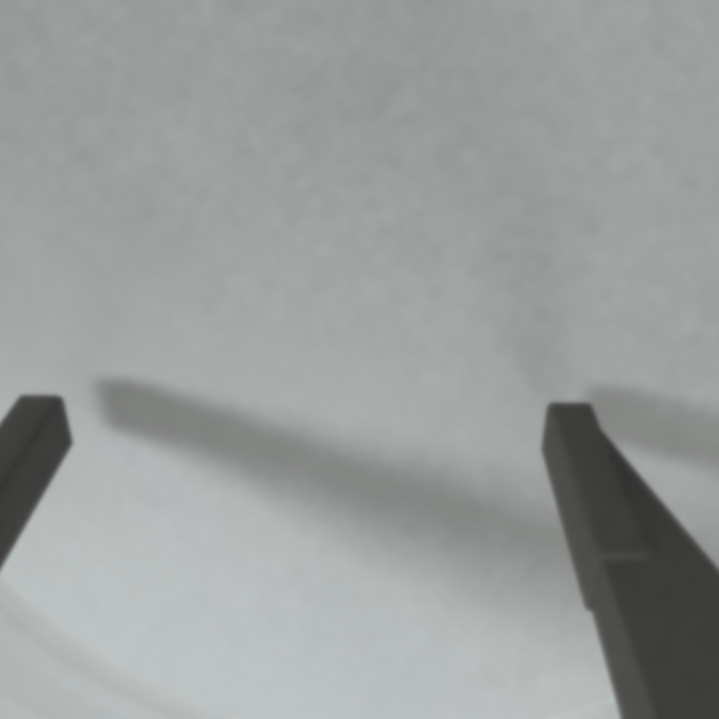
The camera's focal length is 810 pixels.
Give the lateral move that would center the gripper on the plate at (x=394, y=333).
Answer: right 1.2 centimeters
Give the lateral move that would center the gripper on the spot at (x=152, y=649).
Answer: left 3.1 centimeters
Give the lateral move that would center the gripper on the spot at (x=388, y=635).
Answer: right 1.1 centimeters
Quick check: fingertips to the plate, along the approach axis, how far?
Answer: 0.8 centimeters
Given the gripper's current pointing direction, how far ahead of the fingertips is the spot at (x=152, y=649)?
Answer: 0.8 centimeters
